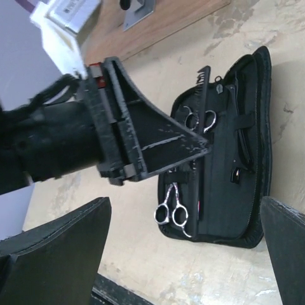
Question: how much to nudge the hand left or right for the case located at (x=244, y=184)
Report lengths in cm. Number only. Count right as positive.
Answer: +5.8

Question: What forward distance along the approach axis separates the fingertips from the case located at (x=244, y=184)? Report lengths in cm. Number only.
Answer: 8.5

